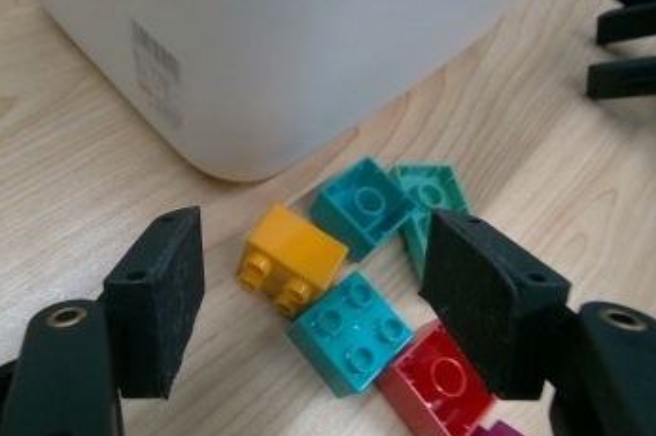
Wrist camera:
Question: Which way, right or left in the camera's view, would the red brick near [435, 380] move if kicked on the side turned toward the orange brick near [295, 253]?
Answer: right

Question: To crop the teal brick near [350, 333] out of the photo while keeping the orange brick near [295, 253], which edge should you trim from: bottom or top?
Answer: bottom

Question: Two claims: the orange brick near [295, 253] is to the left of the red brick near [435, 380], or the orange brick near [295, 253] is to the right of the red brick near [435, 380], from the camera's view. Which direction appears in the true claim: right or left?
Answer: left

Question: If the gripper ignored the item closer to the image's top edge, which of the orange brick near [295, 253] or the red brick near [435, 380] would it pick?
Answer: the red brick

